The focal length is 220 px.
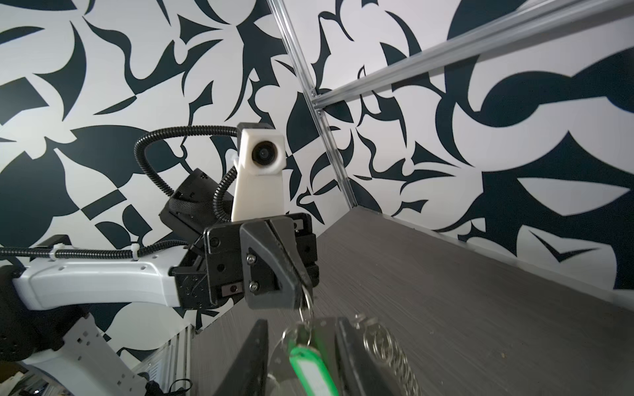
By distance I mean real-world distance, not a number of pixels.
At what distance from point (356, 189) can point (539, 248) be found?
531 mm

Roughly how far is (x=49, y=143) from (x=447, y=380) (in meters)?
0.944

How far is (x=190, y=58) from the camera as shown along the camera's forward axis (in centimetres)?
62.2

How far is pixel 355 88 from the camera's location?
0.578 meters

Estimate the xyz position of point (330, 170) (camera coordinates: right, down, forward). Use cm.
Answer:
(11.2, -11.3, 89.4)

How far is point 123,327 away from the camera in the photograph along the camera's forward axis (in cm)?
67.5

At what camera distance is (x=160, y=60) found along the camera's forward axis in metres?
0.592

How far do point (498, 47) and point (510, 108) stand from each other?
0.093m

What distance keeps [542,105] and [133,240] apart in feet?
3.054

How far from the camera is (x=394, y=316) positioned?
1.549 ft

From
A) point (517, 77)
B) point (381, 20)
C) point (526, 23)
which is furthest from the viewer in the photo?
point (381, 20)

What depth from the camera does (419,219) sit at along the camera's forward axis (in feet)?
2.205

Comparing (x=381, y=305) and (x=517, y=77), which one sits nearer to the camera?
(x=517, y=77)

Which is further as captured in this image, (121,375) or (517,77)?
(121,375)

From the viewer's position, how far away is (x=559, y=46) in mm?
288

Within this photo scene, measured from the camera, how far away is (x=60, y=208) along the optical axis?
0.558 metres

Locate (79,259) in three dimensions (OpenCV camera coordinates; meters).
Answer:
(-0.302, 0.074, 0.299)
